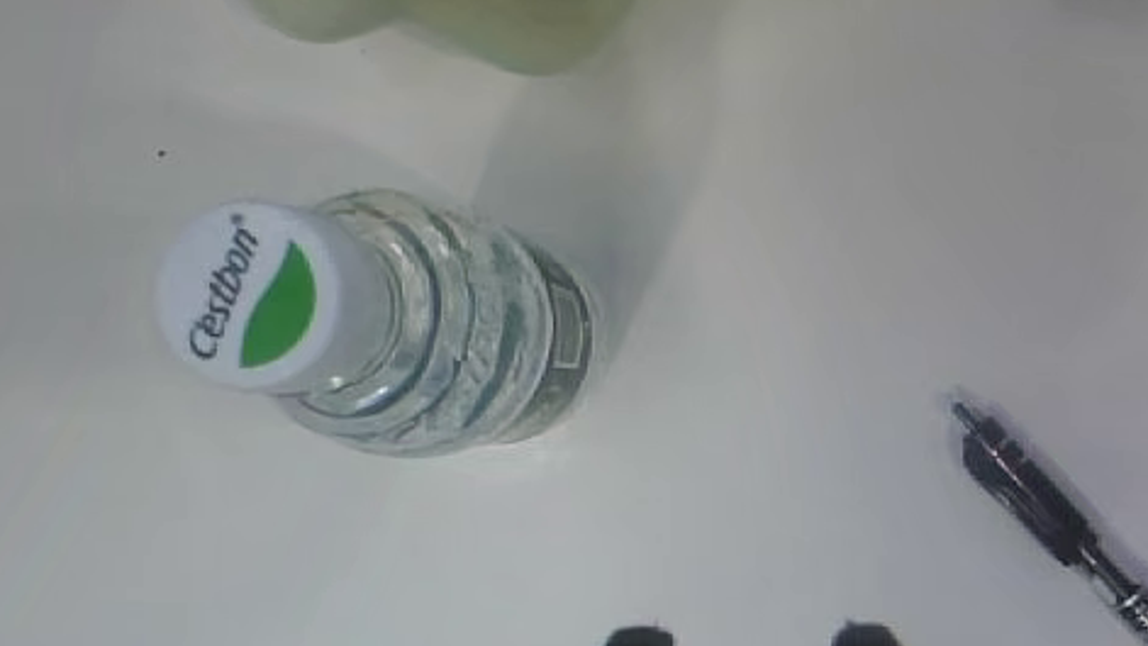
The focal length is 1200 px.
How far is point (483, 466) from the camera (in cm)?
37.4
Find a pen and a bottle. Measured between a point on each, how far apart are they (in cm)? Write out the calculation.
Pen: pixel (1000, 464), depth: about 35.6 cm
Bottle: pixel (403, 327), depth: about 21.8 cm
Difference in the image plane: about 14.3 cm
Depth difference = 35.6 - 21.8 = 13.8 cm
Total distance = sqrt(difference in the image plane^2 + depth difference^2) = sqrt(14.3^2 + 13.8^2) = 19.9 cm
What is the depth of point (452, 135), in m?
0.375
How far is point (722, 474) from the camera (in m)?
0.369
